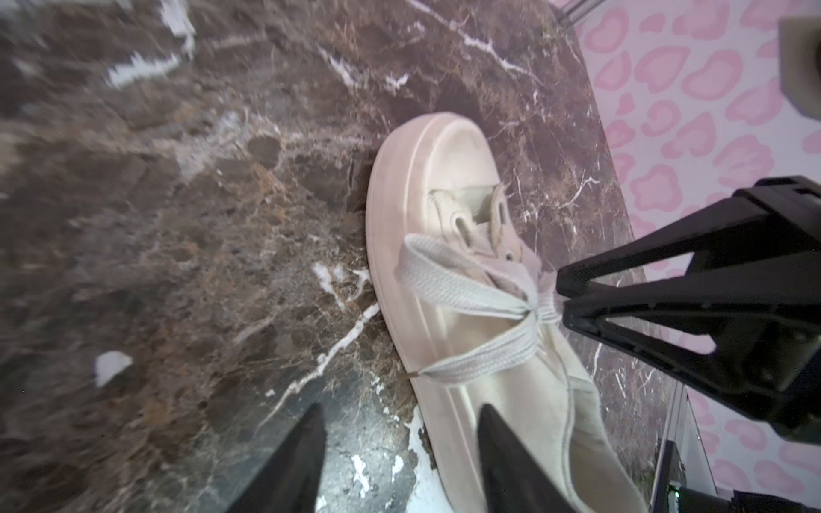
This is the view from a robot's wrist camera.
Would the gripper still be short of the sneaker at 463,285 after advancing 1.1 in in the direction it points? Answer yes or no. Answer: Yes
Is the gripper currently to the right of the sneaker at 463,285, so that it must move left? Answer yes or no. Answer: No
